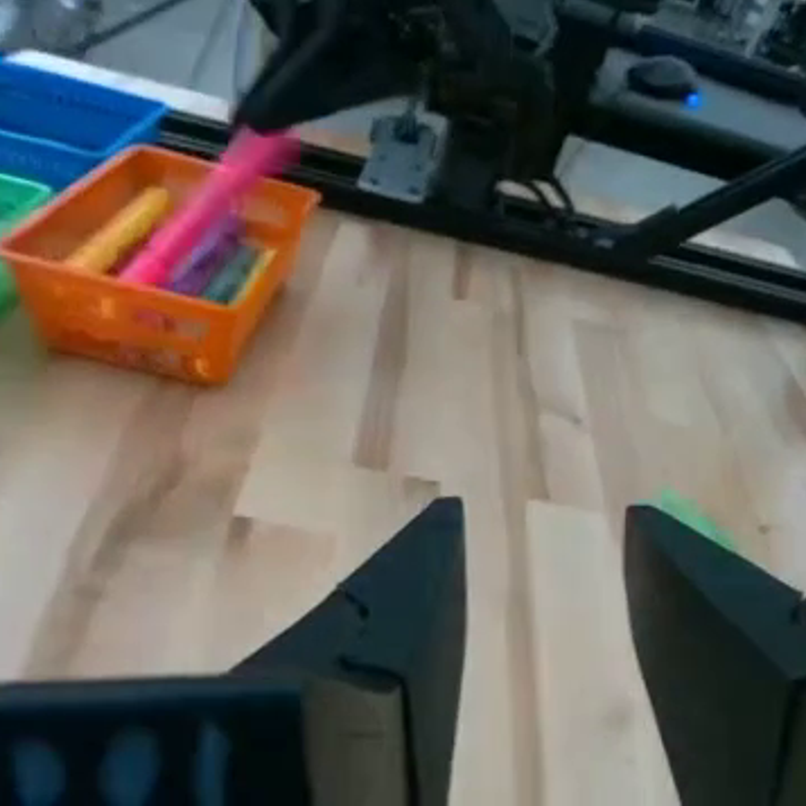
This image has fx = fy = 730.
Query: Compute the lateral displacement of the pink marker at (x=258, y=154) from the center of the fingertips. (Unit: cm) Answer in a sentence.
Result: The sideways correction needed to align the end effector with the pink marker at (x=258, y=154) is 12.8 cm to the left.
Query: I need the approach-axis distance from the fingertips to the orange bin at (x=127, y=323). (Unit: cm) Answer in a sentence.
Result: Moving straight along its axis, the tool tip reaches the level of the orange bin at (x=127, y=323) after 23.1 cm.
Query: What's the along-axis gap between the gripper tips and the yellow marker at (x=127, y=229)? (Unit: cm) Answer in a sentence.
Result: The gripper's remaining advance to be level with the yellow marker at (x=127, y=229) is 31.1 cm.
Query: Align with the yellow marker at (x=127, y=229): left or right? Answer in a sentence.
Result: To reach the yellow marker at (x=127, y=229), the hand has to go left.
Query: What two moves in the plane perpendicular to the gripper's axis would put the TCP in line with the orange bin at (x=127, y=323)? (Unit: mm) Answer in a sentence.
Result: The sideways and vertical offset from the gripper's axis to the orange bin at (x=127, y=323) is 177 mm to the left and 23 mm down.
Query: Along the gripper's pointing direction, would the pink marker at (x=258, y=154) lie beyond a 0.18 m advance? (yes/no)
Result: Yes
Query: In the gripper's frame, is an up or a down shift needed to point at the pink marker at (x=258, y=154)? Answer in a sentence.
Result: In gripper coordinates, pointing straight at the pink marker at (x=258, y=154) requires the gripper to move up.
